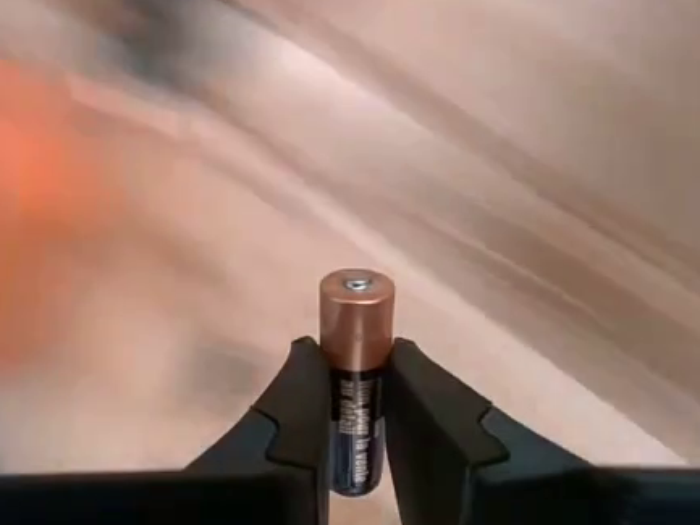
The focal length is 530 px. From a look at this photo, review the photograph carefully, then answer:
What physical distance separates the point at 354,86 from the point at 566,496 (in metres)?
0.184

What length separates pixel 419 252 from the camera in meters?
0.202

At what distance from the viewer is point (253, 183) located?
231mm

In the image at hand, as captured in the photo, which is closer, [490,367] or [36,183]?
[490,367]

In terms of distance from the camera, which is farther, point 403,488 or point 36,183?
point 36,183

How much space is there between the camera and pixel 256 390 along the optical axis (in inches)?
9.57

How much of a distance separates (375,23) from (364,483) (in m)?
0.164

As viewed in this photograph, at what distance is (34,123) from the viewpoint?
292mm

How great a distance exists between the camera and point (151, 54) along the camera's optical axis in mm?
248

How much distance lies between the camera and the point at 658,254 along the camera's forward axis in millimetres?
169

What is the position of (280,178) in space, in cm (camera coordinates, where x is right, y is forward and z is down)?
(-3.0, 22.4, -3.6)

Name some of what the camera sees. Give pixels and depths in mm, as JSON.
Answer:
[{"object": "copper-topped battery", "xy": [354, 312], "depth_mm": 92}]

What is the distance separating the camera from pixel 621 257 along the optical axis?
0.173 meters

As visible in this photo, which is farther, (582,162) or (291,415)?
(582,162)

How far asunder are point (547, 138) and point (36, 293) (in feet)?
0.968

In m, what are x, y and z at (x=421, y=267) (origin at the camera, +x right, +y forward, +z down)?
(0.027, 0.202, 0.002)

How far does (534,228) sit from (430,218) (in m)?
0.036

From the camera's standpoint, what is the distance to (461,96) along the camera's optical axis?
0.189m
